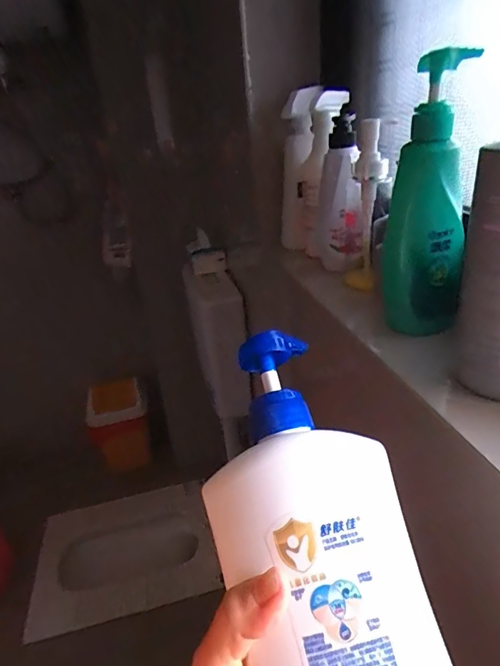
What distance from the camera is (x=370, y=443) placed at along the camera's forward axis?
241 millimetres

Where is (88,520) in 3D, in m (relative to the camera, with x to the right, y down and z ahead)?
(-0.604, 0.701, 1.656)

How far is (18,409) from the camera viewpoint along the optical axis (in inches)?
68.36

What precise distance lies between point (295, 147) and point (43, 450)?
1522mm

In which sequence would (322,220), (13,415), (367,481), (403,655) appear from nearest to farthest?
(403,655), (367,481), (322,220), (13,415)

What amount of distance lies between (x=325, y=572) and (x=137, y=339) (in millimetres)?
1495

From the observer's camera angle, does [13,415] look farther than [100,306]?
Yes

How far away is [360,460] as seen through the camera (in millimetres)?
231

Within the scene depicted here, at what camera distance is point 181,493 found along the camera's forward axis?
1.687 meters

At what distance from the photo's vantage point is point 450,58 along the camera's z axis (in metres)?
0.355

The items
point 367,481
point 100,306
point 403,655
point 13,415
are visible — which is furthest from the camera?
point 13,415

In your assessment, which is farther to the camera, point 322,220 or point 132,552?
point 132,552

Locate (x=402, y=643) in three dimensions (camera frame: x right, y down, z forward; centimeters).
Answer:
(6.5, 13.3, 19.0)

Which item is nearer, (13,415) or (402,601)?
(402,601)

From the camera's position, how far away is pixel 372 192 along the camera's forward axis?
535 mm

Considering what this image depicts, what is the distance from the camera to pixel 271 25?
668mm

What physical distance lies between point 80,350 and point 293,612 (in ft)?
5.376

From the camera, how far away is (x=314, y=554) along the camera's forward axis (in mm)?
204

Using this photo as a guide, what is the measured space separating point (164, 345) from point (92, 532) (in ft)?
2.459

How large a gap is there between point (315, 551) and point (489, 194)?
0.262m

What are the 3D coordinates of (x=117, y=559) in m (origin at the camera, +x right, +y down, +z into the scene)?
(-0.488, 0.836, 1.637)

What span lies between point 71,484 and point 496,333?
1703 millimetres

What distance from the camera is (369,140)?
51.6 centimetres
